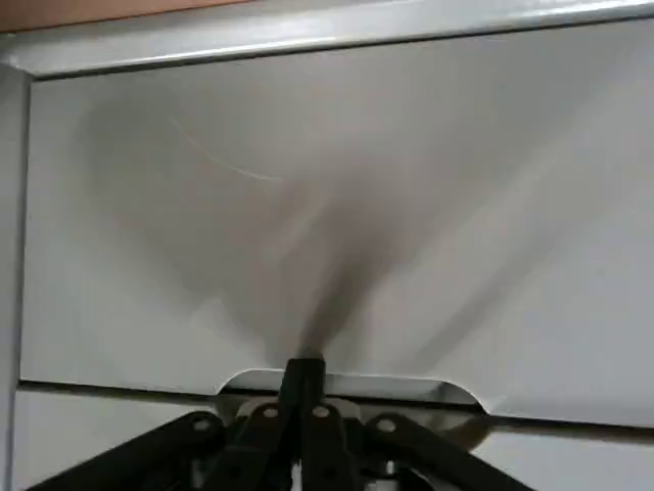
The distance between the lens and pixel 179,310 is 6.7 in.
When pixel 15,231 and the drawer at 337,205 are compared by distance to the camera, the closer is the drawer at 337,205.
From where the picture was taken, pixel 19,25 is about 6.9 in away.
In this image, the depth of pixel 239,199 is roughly 6.6 in.
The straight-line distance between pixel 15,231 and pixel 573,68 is 9.9 in.
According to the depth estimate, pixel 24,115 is 7.5 in from the camera.
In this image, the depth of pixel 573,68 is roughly 5.7 in.
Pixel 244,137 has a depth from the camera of 6.6 in.
